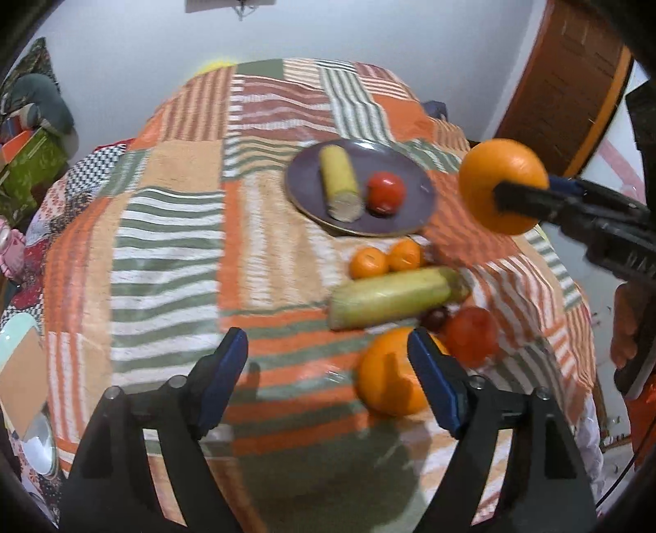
* **the long corn cob - width:** 0.039 m
* **the purple plate or the small dark fruit in front:** the small dark fruit
* **camera-to-red tomato distance:** 0.261 m
* **the long corn cob depth:** 0.185 m
* **camera-to-patchwork striped cloth distance:** 0.229 m
* **line length the patchwork striped cloth seen at [164, 230] to the small dark fruit seen at [437, 318]:** 0.283 m
